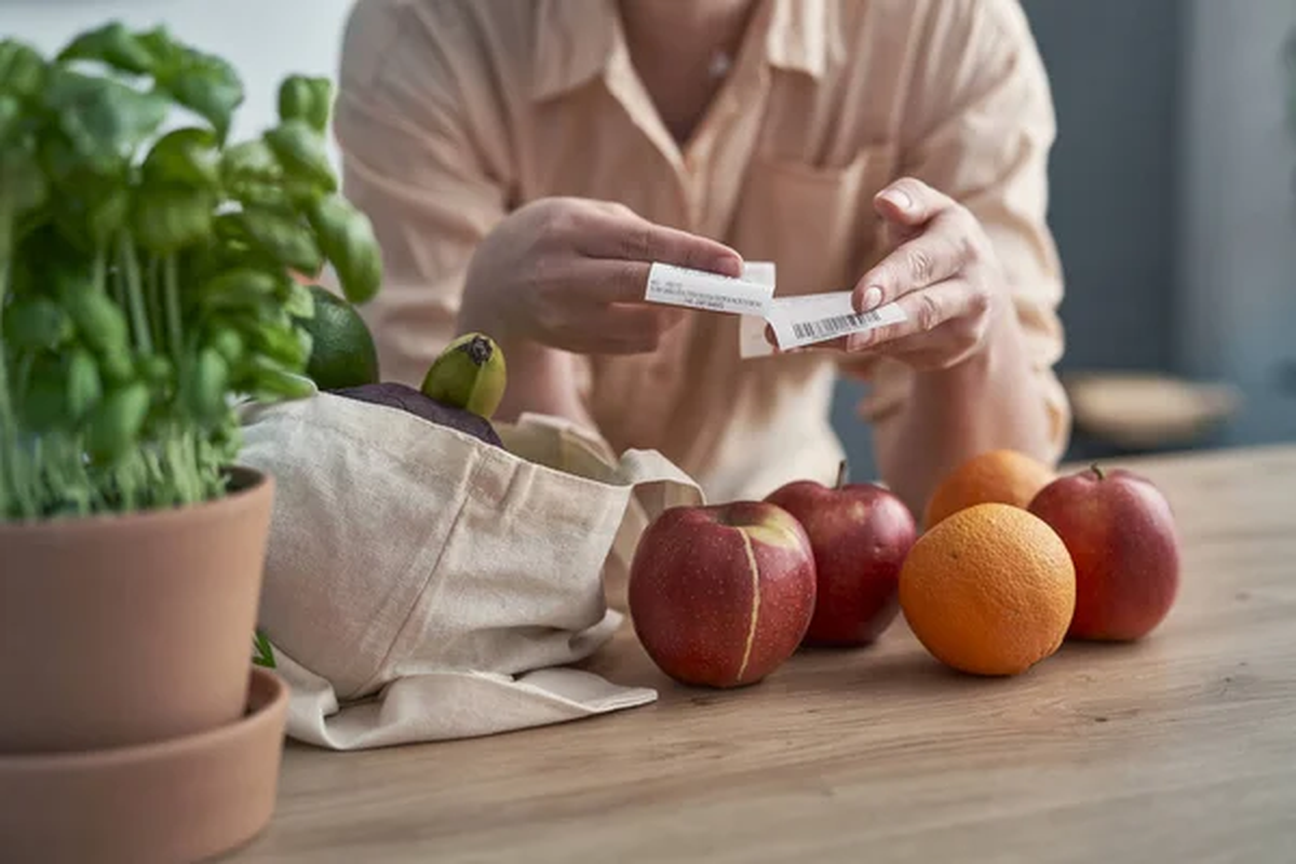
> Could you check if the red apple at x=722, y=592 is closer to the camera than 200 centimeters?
yes
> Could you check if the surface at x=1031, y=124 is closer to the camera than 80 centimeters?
no
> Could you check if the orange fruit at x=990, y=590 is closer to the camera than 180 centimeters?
yes
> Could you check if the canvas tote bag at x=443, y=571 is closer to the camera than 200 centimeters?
yes
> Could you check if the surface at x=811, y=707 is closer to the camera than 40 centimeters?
no
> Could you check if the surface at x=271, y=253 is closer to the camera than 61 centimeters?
no
